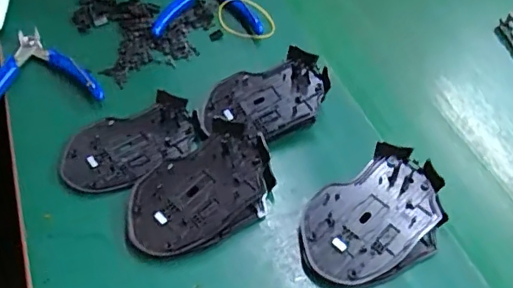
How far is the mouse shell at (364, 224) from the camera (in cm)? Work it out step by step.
Opposite edges: (300, 218), (448, 218)
Actual size ≈ 10.8 cm
Size in the image = 448 - 300 = 148 px
Focal length ≈ 520 px
Depth = focal length · actual size / size in the image = 520 · 10.8 / 148 = 37.9 cm
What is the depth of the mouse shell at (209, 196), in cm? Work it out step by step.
Opposite edges: (131, 245), (263, 137)
Actual size ≈ 12.6 cm
Size in the image = √((263 - 131)² + (245 - 137)²) = 171 px
Depth = focal length · actual size / size in the image = 520 · 12.6 / 171 = 38.3 cm
